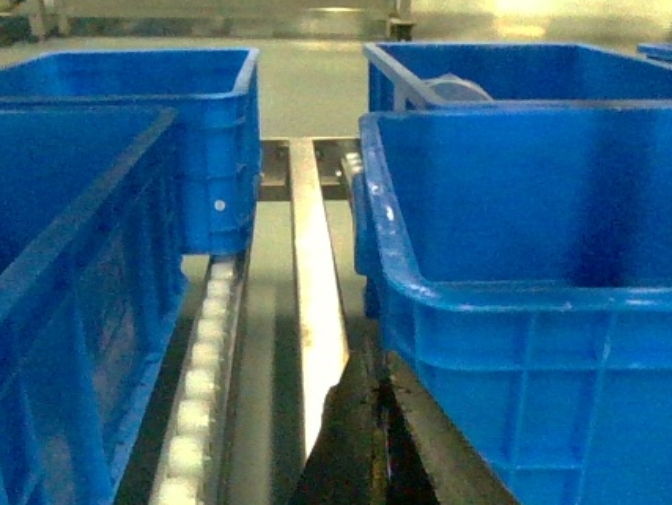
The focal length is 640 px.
**Question:** I need to know if the metal rail at 315,269 is closer than 300mm to the camera.
**Answer:** No.

**Question:** If I'm looking through this camera, how far away is the roller rail at 189,395? Measure in mm. Digits only.
**Answer:** 439

**Question:** Under 130mm from the camera, pixel 639,502?
**Answer:** No.

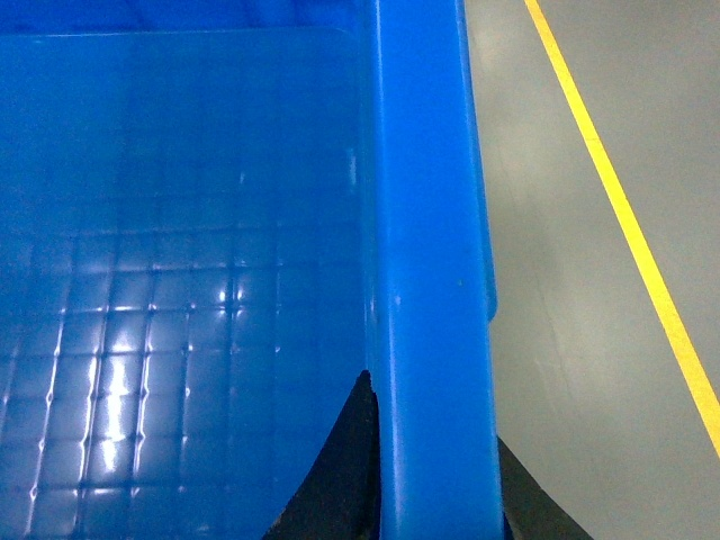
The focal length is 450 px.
**Question:** I need to know if pixel 401,347 is closer than 36mm to the camera.
**Answer:** No.

**Question:** If I'm looking through this camera, how far away is pixel 425,390? Measure in mm. Digits only.
**Answer:** 65

**Question:** Under 130mm from the camera, pixel 270,422?
**Answer:** No.

